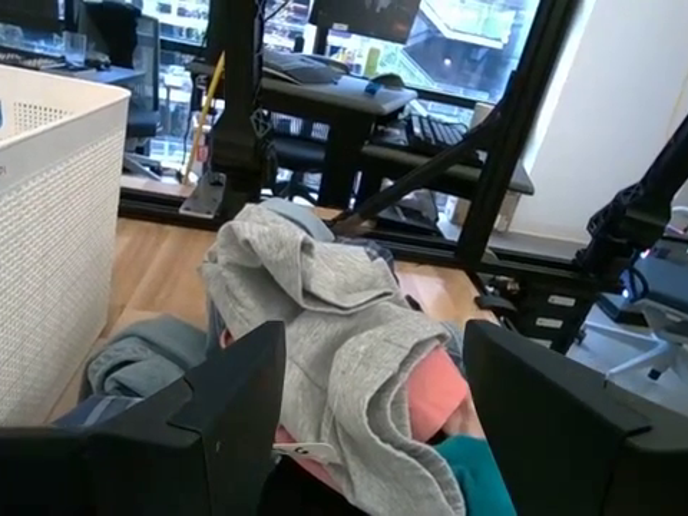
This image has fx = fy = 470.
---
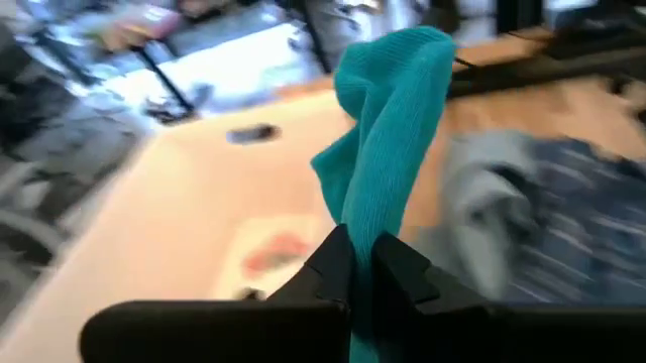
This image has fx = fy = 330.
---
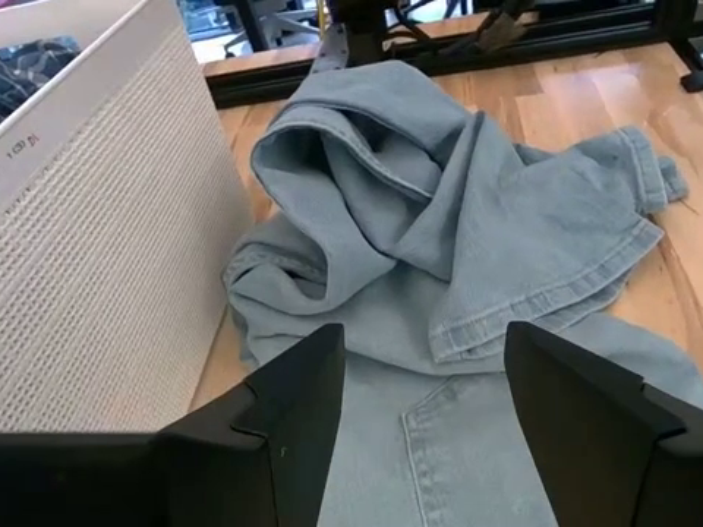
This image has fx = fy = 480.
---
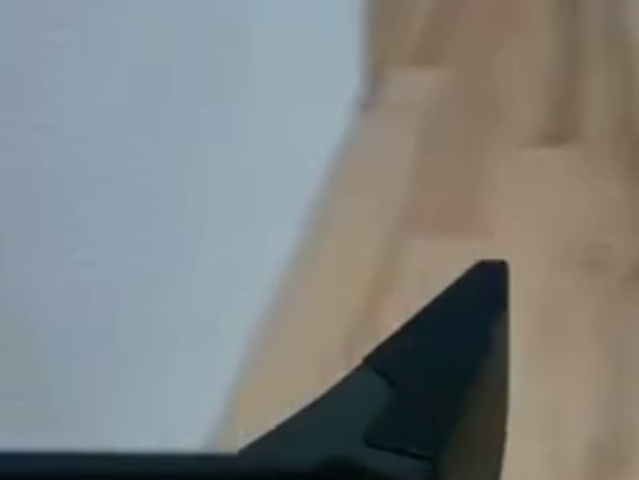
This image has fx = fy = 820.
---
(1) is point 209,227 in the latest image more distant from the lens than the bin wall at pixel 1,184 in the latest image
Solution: yes
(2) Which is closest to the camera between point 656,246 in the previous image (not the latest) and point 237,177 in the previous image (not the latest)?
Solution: point 656,246 in the previous image (not the latest)
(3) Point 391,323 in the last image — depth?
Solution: 0.405 m
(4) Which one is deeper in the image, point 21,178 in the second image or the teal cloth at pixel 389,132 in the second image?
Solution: point 21,178 in the second image
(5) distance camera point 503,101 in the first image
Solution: 0.688 m
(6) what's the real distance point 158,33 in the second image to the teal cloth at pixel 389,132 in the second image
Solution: 2.956 m
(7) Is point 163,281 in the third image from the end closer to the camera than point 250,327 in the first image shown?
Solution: no
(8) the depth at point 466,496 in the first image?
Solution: 0.230 m
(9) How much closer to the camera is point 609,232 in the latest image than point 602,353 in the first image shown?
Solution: 1.964 m
